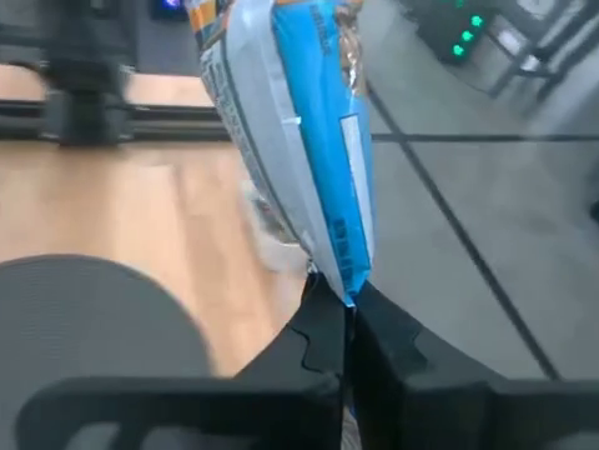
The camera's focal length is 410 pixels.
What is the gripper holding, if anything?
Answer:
It is gripping the end of a shiny blue and white packet.
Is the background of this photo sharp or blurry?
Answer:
The background is blurry.
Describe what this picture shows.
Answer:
A dark gripper holds up a blue and white packet above a light wood surface and a grey area, with a rounded grey shape at the lower left and green lights at the upper right.
Hey, which is nearer the camera, the surface at (402, 106) or the spot near (318, 139)? Return JSON.
Answer:
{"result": "spot near (318, 139)"}
Need depth of the surface at (195, 119) from the camera. (in mm) Roughly is fine. Return JSON.
Answer:
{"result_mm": 734}
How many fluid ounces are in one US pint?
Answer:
16 fluid ounces
